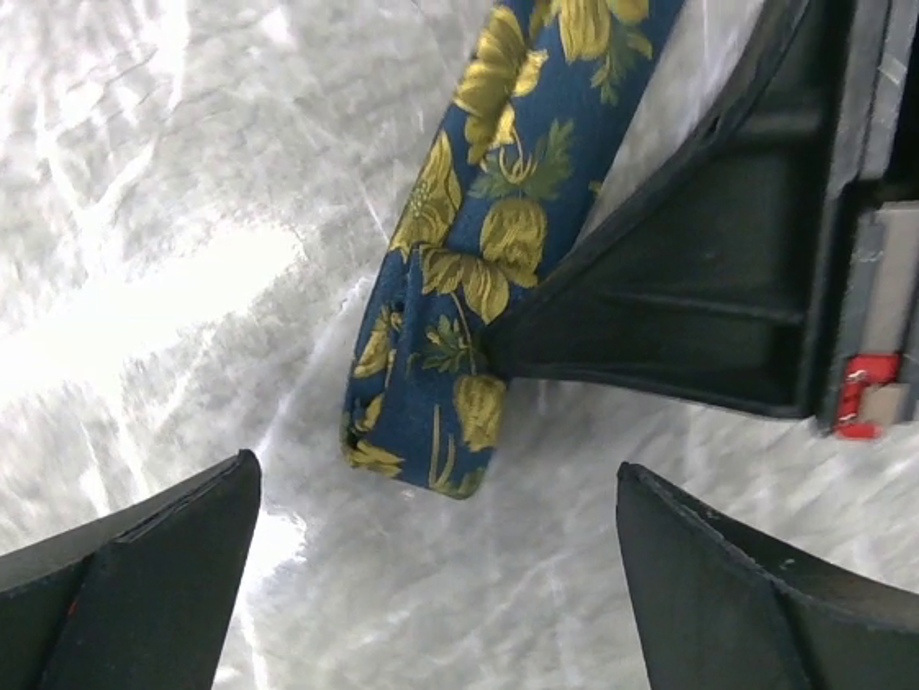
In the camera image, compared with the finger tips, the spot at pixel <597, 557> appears lower.
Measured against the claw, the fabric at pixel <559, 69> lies right.
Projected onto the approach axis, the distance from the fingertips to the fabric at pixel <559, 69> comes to 3.9 inches.
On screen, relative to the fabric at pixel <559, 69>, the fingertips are lower.
